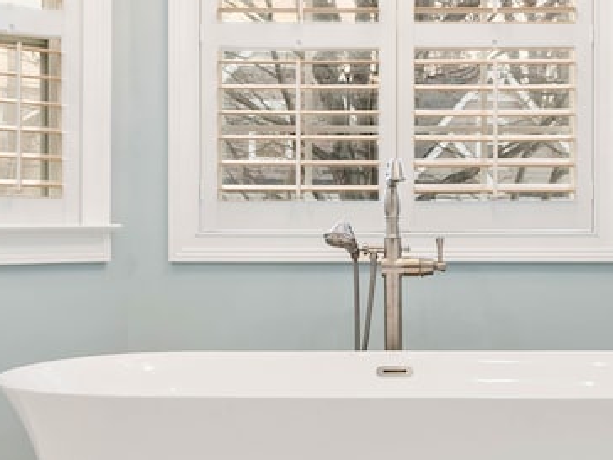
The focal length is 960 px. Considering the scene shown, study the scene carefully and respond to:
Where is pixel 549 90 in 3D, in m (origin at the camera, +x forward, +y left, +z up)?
(3.00, -0.77, 0.44)

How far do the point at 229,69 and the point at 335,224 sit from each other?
0.63 meters

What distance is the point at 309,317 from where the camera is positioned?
3.07 meters

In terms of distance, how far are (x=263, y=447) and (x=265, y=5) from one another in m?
1.62

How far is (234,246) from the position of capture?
3092 mm

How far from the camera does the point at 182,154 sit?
3.12 metres

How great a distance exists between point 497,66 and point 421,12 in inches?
11.7

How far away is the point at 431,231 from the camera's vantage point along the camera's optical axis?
3057mm

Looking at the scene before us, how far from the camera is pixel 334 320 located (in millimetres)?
3063

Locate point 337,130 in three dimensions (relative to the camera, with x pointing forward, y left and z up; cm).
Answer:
(309, -10, 32)

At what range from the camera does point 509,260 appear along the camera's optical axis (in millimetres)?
2999

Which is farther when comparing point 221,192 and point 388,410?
point 221,192

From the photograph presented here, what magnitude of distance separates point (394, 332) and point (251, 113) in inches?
33.7

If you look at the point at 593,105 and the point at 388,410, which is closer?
the point at 388,410

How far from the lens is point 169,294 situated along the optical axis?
3.12 metres

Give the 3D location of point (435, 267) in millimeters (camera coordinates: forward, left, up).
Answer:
(2777, -377, -108)

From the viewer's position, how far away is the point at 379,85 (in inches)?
121

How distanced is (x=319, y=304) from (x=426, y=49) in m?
0.89

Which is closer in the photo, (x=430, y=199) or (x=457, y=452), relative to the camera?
(x=457, y=452)

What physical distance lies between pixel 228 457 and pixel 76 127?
4.61ft

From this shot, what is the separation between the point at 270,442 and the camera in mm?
2009
